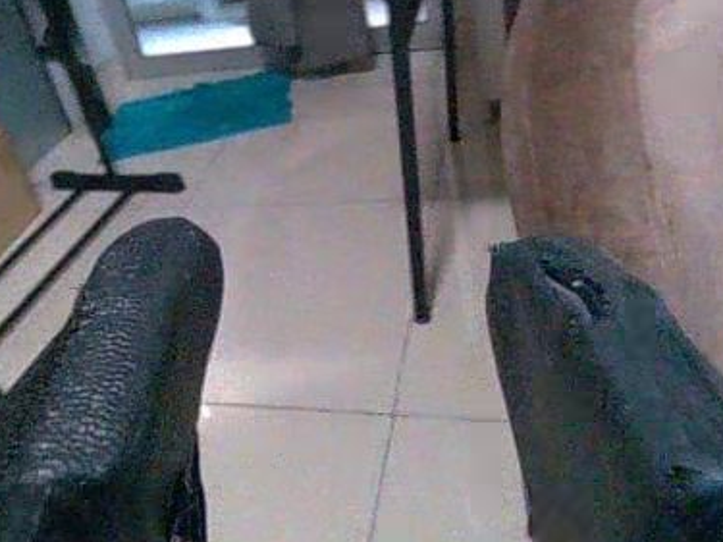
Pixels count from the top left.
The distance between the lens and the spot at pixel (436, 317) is 124.6 cm.
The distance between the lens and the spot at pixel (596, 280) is 8.3 cm.
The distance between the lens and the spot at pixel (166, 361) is 6.8 cm.
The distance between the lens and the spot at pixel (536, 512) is 8.6 cm.
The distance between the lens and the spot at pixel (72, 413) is 6.2 cm.
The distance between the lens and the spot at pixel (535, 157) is 51.9 cm.
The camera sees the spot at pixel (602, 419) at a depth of 7.1 cm.
